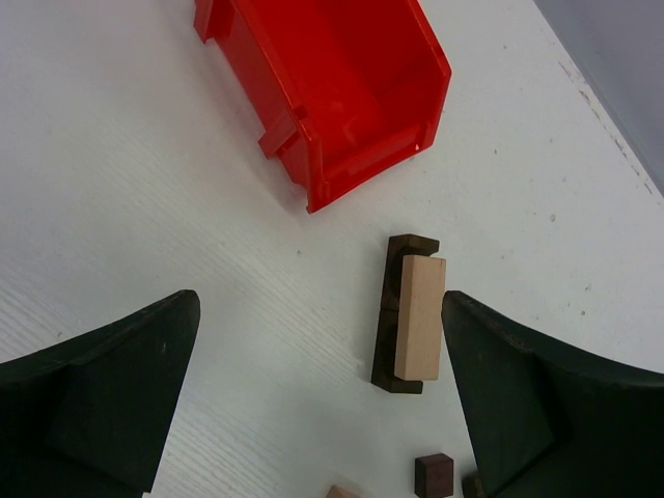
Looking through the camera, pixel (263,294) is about 0.289 m away.
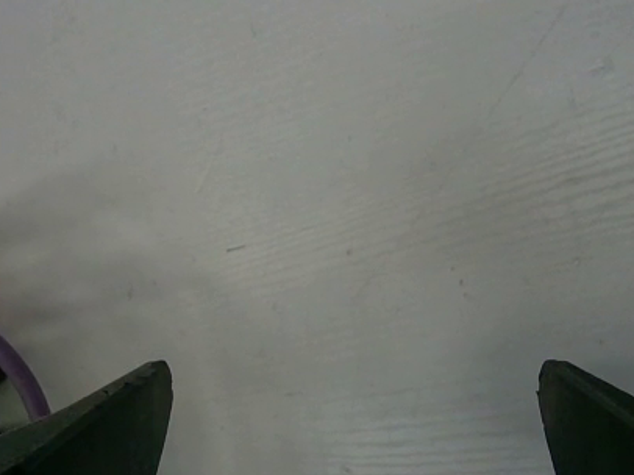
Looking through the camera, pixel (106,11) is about 0.283 m away.
